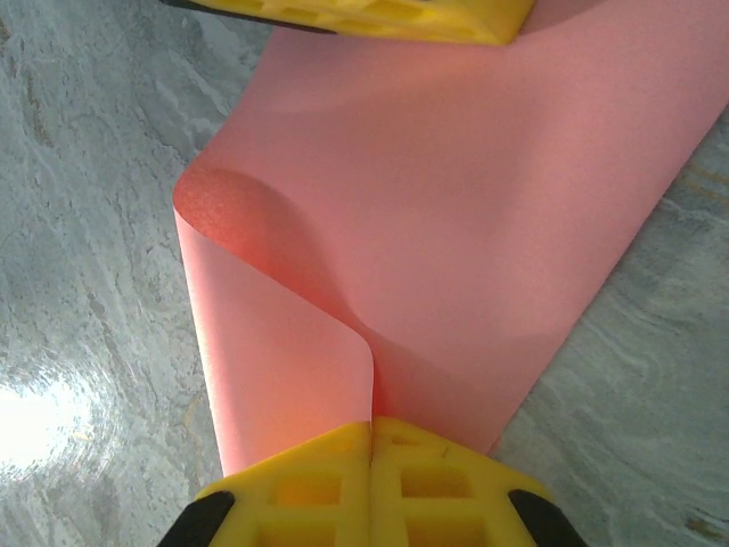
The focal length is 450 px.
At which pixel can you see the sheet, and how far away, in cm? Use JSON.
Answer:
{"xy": [284, 354], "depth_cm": 11.1}

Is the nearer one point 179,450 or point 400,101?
point 400,101

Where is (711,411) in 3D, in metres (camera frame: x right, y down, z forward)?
(0.058, 0.023, 0.073)

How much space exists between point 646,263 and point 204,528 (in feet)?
0.264

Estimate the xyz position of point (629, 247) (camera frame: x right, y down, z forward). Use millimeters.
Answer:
(47, -5, 79)

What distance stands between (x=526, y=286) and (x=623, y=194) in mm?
23

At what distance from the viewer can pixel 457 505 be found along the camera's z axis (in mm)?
60

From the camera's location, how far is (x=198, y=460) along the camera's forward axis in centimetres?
12.7

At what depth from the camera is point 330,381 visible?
10.5 centimetres

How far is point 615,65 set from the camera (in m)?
0.078

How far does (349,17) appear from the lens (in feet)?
0.255

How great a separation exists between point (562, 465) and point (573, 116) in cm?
6.5

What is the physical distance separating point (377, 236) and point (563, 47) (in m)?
0.051

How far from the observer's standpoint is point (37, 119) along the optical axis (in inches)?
6.50

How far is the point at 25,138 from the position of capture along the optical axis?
0.168m

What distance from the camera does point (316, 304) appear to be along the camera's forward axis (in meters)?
0.107

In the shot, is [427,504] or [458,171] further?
[458,171]
